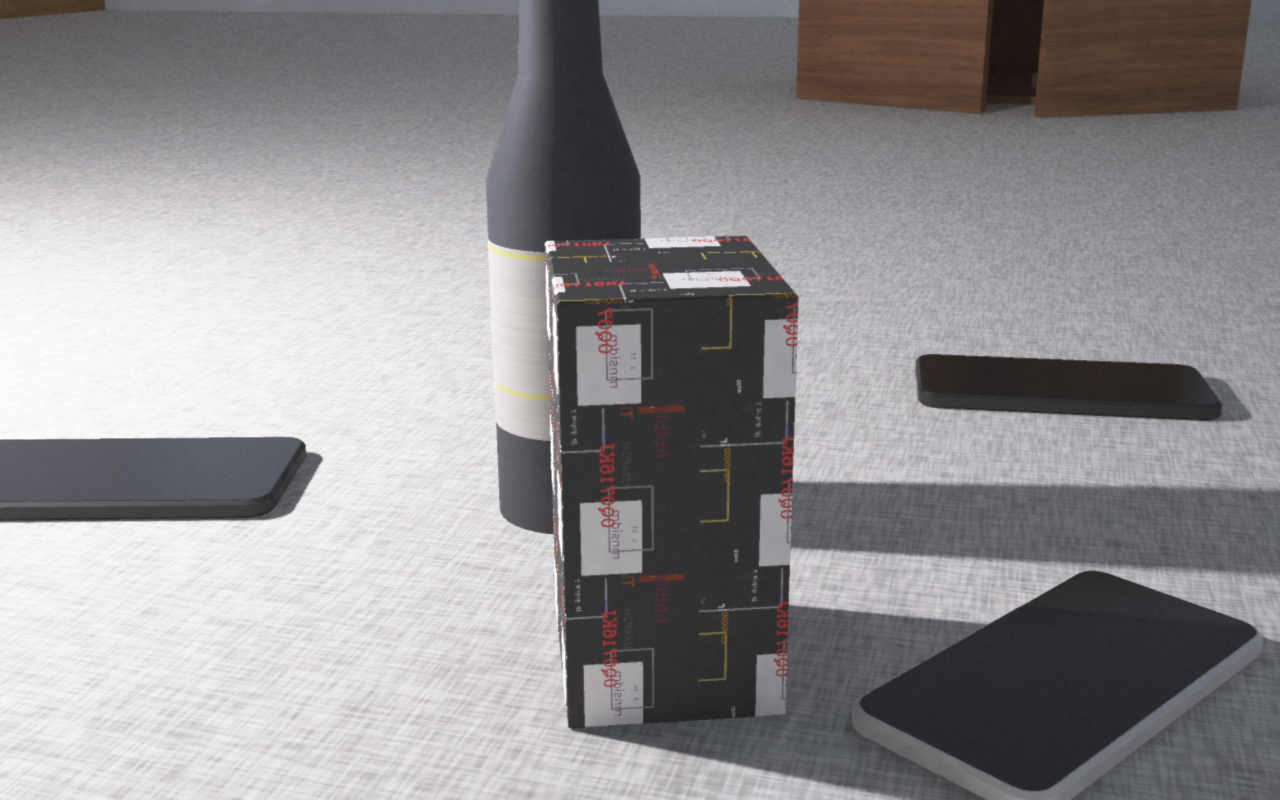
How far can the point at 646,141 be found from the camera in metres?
1.565

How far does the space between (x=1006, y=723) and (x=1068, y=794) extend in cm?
3.1

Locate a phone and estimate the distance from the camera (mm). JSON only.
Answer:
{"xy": [1065, 387], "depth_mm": 694}

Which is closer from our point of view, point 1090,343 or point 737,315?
point 737,315

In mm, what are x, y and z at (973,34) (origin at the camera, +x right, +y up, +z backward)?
(424, 465, -1745)

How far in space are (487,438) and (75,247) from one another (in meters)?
0.558

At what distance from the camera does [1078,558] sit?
0.525 m

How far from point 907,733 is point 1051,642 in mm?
77

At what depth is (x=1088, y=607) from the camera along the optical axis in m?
0.470

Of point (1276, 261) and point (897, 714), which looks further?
point (1276, 261)

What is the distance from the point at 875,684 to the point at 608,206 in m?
0.199

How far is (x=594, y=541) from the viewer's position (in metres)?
0.395

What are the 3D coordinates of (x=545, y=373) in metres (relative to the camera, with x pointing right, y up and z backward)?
(-0.036, 0.010, -0.527)

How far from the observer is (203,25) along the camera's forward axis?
3.564 metres

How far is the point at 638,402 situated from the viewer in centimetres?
38.3

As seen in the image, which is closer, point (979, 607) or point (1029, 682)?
point (1029, 682)

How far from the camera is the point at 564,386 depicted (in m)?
0.379

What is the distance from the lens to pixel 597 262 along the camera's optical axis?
41.5 centimetres
